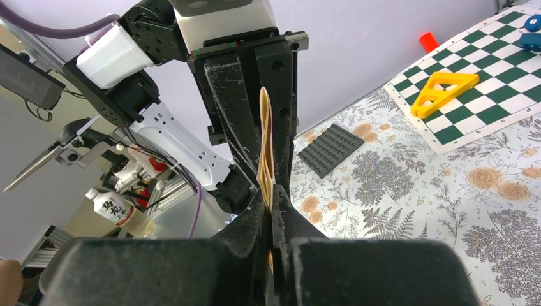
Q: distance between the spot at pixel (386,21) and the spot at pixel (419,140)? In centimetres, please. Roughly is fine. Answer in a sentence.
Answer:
The spot at pixel (386,21) and the spot at pixel (419,140) sit about 37 centimeters from each other.
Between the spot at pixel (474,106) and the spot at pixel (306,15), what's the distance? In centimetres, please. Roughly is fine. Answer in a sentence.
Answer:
The estimated distance from the spot at pixel (306,15) to the spot at pixel (474,106) is 43 centimeters.
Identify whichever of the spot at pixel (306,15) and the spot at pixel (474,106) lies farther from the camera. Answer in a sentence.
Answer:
Seen from the camera, of the spot at pixel (306,15) and the spot at pixel (474,106) the further one is the spot at pixel (306,15).
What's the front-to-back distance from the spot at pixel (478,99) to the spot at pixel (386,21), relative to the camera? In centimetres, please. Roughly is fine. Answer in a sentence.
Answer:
Taking the spot at pixel (478,99) as the reference, the spot at pixel (386,21) is farther away by 20 centimeters.
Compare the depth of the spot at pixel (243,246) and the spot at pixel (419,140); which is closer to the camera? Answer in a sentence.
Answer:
Measured from the camera, the closer of the spot at pixel (243,246) and the spot at pixel (419,140) is the spot at pixel (243,246).
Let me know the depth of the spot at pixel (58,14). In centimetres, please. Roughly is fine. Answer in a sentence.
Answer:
The camera sees the spot at pixel (58,14) at a depth of 65 centimeters.
